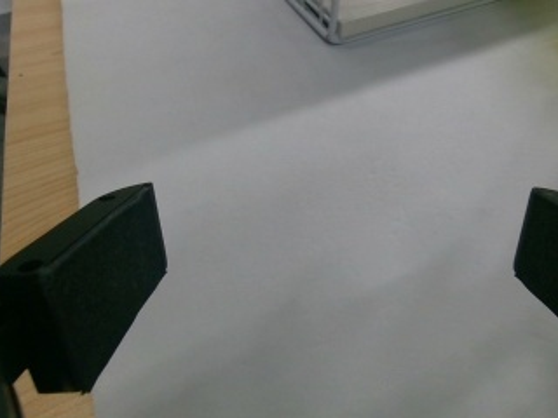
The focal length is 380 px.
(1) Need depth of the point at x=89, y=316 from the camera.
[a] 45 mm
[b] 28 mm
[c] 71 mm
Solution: c
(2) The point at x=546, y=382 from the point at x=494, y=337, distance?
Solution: 19 mm
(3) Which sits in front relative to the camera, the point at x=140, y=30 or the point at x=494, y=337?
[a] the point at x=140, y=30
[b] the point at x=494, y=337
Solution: b
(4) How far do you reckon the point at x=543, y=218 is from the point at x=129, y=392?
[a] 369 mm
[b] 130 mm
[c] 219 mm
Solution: b
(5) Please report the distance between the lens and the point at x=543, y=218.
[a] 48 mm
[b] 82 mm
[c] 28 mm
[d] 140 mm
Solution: b
